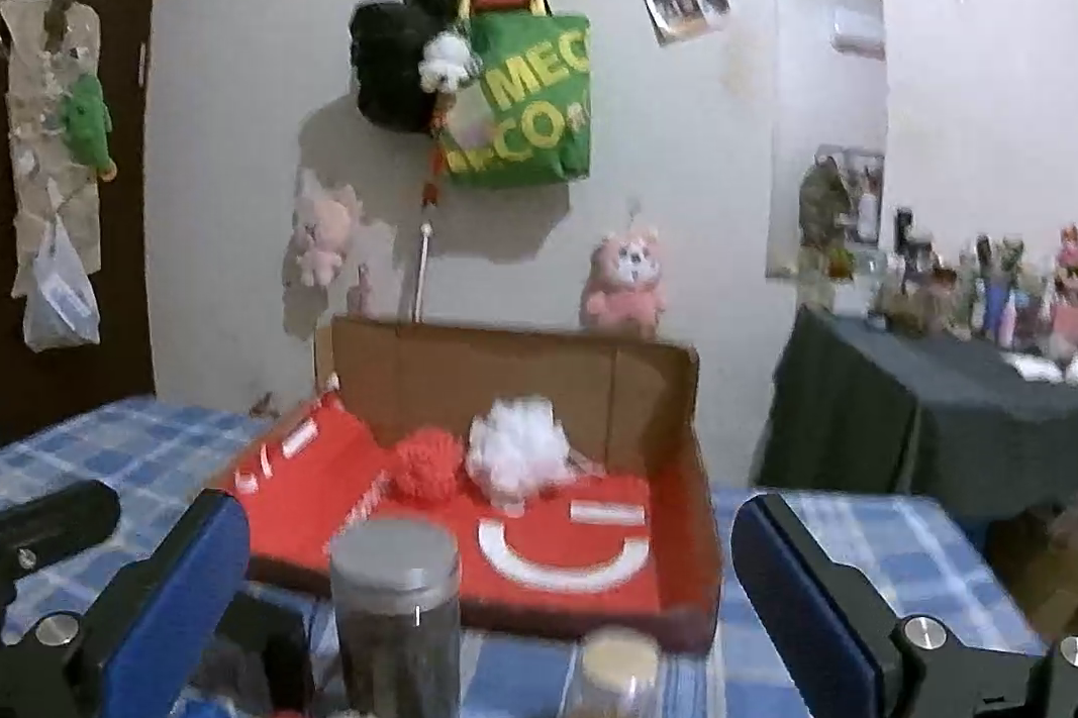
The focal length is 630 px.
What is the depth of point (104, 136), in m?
1.37
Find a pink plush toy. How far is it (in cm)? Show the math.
Position in the image: (623, 288)
Edge pixels: (592, 271), (660, 286)
Apparent size = sqrt((660 - 592)^2 + (286 - 271)^2) = 70 px
Actual size ≈ 16.1 cm
Depth = focal length * actual size / apparent size = 630 * 16.1 / 70 = 144.9 cm
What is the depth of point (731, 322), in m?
1.43
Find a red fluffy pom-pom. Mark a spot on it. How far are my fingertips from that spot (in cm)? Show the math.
Where the fingertips would meet: pixel (492, 495), depth ≈ 12.9 cm
Red fluffy pom-pom: pixel (427, 462), depth ≈ 52.2 cm
Ahead = object depth - fingertip depth = 52.2 - 12.9 = 39.3 cm
Right of the fingertips ≈ -5.2 cm
Down from the fingertips ≈ 8.1 cm
Distance = sqrt(ahead^2 + right^2 + down^2) = sqrt(39.3^2 + (-5.2)^2 + 8.1^2) = 40.5 cm
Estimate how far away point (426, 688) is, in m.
0.25
